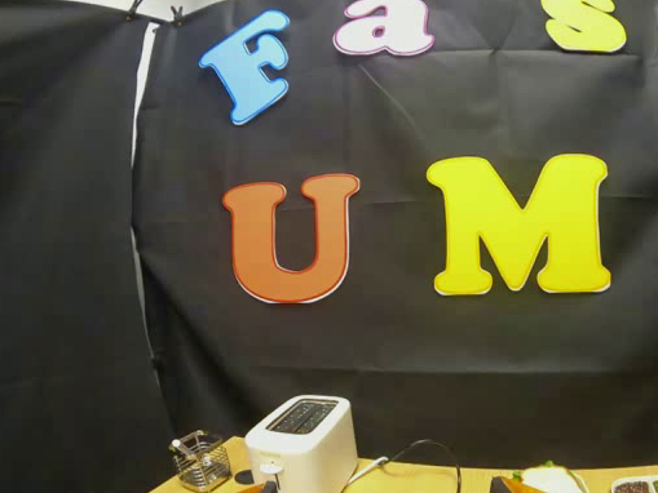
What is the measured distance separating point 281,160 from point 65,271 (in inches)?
22.77

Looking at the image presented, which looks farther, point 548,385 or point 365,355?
point 365,355

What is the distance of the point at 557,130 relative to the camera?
72.6 centimetres

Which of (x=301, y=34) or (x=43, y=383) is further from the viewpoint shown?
(x=301, y=34)

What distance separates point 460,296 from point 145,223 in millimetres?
809

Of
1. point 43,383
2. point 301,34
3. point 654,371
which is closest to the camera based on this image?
point 654,371

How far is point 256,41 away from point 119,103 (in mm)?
408

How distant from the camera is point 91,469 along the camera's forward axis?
0.729 metres

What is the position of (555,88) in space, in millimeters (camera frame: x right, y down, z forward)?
(452, -404, 723)

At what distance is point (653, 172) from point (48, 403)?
1.402m

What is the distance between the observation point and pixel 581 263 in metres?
0.698

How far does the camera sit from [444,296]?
797 millimetres

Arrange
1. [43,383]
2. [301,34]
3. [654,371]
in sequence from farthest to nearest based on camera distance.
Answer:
[301,34]
[43,383]
[654,371]

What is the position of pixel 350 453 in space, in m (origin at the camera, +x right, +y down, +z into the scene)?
(0.030, 0.427, 0.666)

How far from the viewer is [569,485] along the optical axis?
46.7 centimetres

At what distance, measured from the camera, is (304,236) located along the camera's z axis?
908 millimetres

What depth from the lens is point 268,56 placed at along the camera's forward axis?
980mm

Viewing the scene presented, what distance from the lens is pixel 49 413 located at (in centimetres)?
69.8

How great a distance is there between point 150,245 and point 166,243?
0.050m

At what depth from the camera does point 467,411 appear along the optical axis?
740mm

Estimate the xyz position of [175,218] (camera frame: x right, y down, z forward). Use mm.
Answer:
(-391, -90, 1002)

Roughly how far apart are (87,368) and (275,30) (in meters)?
1.059

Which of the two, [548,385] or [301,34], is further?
[301,34]
